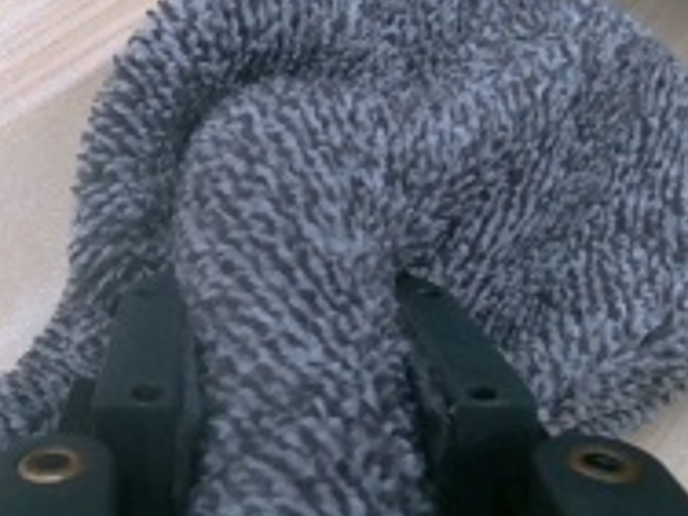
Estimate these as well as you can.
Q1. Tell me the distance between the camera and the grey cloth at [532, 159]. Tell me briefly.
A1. Roughly 11.1 cm from the viewpoint.

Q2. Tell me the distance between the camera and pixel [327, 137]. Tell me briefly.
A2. Roughly 9.8 cm from the viewpoint.

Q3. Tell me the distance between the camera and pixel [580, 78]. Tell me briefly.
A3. Roughly 11.6 cm from the viewpoint.

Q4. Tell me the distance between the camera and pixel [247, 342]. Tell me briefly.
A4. Roughly 8.2 cm from the viewpoint.

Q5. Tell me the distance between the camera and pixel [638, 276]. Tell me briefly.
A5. Roughly 11.3 cm from the viewpoint.

